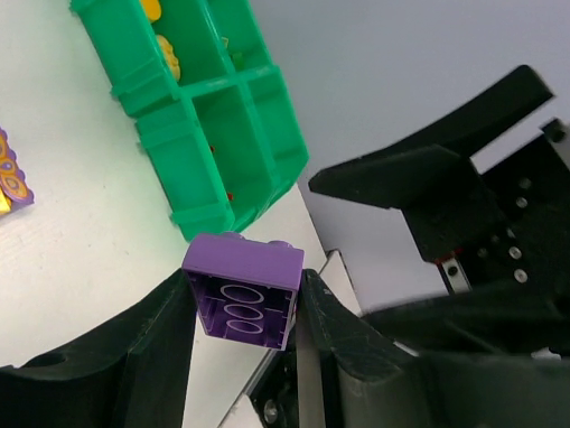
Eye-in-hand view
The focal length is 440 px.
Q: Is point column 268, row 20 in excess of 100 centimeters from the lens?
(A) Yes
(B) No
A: B
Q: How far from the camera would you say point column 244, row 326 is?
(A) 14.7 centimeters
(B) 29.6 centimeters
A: A
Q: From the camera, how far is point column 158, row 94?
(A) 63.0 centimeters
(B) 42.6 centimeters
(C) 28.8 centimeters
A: B
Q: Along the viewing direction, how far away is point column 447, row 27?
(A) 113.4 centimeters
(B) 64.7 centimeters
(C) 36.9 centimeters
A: B
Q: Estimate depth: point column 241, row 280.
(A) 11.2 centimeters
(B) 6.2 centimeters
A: A
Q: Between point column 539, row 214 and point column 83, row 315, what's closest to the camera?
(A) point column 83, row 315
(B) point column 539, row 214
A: B
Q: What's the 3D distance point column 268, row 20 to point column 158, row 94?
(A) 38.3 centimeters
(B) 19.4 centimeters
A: A
